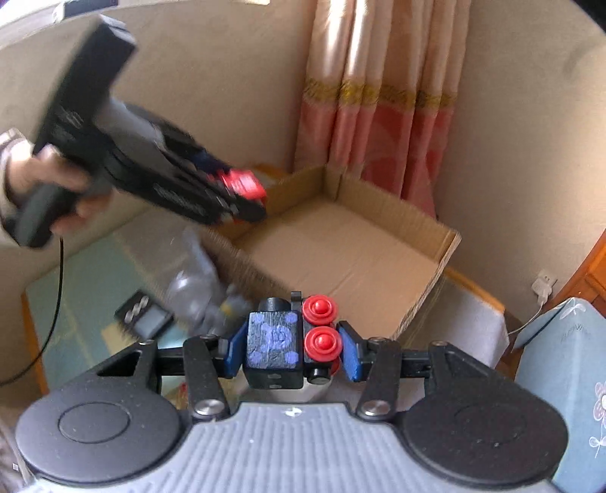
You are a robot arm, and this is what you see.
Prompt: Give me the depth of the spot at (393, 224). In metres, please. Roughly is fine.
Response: 0.42

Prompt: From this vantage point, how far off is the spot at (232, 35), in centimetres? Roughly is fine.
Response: 36

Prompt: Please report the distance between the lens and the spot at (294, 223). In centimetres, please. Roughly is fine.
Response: 43

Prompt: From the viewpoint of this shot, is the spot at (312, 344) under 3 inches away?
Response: No

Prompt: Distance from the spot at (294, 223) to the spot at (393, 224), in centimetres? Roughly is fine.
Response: 16

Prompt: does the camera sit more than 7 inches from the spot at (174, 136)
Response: Yes

